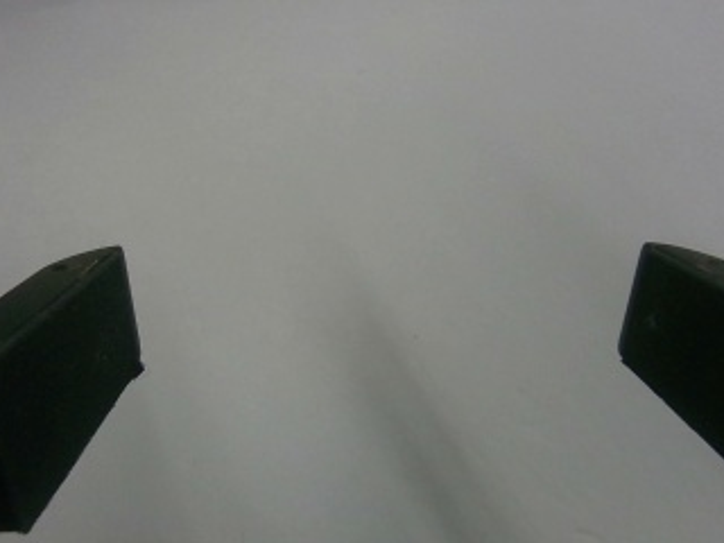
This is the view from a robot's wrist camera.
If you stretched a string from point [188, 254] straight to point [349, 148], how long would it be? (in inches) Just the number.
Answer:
3.4
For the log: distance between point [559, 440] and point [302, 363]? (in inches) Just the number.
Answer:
3.6
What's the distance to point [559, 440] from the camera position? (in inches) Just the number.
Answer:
6.6
